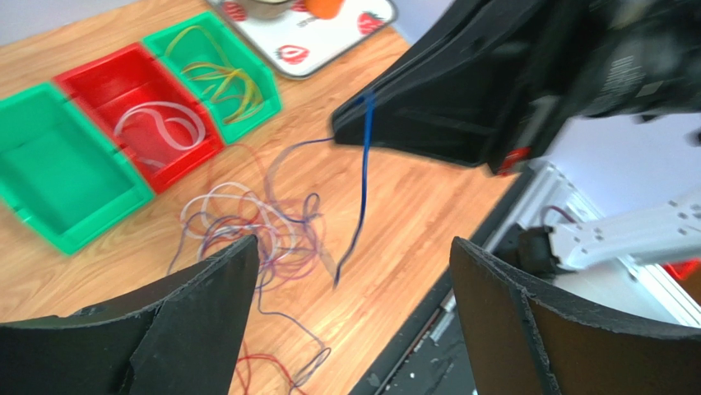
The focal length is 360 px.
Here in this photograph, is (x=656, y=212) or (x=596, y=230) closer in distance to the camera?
(x=656, y=212)

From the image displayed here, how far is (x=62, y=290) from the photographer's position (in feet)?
1.42

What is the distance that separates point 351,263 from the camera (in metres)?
0.57

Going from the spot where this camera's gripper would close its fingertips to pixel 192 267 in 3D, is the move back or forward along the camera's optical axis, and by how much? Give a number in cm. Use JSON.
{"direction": "back", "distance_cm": 4.4}

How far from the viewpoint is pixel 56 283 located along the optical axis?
0.43 m

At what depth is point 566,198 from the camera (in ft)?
2.59

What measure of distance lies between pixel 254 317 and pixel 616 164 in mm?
743

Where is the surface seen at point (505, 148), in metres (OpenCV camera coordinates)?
(0.073, -0.025, 0.173)

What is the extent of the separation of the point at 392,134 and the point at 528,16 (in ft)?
0.25

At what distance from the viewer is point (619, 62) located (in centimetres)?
14.8

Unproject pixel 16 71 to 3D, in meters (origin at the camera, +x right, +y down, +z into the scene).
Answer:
(-0.483, -0.184, 0.501)

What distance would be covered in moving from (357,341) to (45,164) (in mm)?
496

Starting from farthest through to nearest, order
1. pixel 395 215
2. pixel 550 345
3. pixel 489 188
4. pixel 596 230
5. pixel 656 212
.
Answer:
pixel 489 188
pixel 395 215
pixel 596 230
pixel 656 212
pixel 550 345

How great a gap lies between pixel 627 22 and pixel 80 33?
70.8cm

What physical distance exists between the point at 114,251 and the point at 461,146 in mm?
477

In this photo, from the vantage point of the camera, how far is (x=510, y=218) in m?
0.72

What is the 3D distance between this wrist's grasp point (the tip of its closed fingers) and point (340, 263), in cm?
42.4

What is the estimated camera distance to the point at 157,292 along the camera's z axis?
8.5cm

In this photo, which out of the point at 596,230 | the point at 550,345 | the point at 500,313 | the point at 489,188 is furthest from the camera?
the point at 489,188

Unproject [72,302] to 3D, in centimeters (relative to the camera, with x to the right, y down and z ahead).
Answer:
(-34.8, 12.5, 43.1)

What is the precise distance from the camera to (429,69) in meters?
0.16

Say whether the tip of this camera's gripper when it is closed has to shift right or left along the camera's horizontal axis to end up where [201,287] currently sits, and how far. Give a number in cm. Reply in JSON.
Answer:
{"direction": "left", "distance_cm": 4.0}

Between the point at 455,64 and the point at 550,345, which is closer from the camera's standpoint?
the point at 550,345

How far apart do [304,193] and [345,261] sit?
0.423 feet

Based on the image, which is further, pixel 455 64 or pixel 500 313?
pixel 455 64

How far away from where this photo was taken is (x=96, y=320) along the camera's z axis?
62mm

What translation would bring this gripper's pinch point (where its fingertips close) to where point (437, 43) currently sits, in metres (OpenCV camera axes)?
(0.038, -0.090, 0.011)
